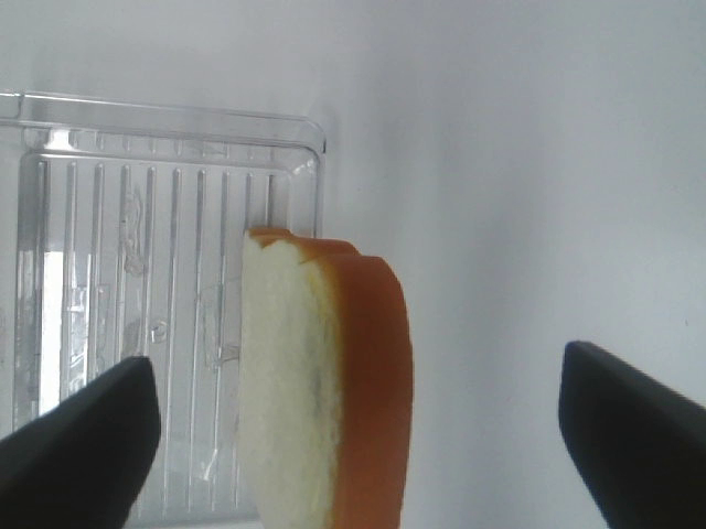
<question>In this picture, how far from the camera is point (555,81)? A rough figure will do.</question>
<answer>12 in</answer>
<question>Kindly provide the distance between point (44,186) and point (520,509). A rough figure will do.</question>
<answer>11 in</answer>
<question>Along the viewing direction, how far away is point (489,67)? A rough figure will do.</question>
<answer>11 in</answer>
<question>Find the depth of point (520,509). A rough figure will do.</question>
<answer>12 in</answer>
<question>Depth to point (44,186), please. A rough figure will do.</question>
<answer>10 in</answer>
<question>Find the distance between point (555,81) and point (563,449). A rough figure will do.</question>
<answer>8 in</answer>
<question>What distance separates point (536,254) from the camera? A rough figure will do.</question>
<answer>12 in</answer>
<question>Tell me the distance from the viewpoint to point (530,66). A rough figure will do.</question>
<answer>11 in</answer>
